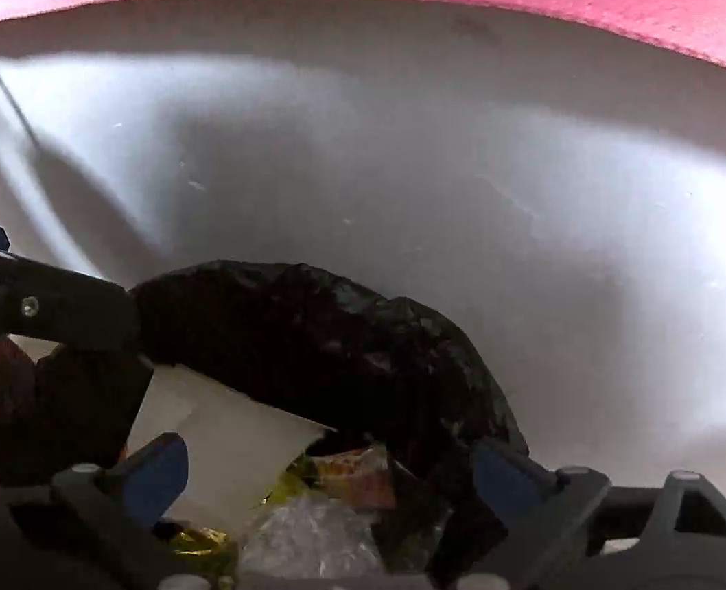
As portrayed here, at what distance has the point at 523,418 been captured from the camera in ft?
1.177

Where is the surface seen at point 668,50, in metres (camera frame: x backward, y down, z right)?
(-0.141, -0.087, 0.108)

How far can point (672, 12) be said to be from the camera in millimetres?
95

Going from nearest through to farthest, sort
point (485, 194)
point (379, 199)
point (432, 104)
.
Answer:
point (432, 104) < point (485, 194) < point (379, 199)

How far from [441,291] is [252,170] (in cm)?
13.2

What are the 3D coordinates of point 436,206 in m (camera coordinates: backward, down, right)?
(-0.252, -0.044, 0.037)

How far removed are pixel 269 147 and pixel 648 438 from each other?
31.3 cm

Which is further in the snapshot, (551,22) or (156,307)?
(156,307)

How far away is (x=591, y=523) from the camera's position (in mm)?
75

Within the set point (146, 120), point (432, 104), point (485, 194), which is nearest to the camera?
point (432, 104)

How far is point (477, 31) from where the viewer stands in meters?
0.173

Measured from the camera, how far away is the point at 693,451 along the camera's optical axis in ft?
0.974

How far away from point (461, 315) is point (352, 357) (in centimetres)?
7.5

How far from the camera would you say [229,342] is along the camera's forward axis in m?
0.337

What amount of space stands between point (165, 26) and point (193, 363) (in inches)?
8.74

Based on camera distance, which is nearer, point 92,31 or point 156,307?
point 92,31

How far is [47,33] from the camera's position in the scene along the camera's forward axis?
0.265m

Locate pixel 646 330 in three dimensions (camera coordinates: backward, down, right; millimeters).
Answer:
(-244, 17, 153)

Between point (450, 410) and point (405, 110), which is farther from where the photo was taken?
point (450, 410)

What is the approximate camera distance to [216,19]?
0.216 meters

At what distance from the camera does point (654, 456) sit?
321 mm

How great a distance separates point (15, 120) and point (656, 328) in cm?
52.1

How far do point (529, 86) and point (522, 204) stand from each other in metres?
0.061
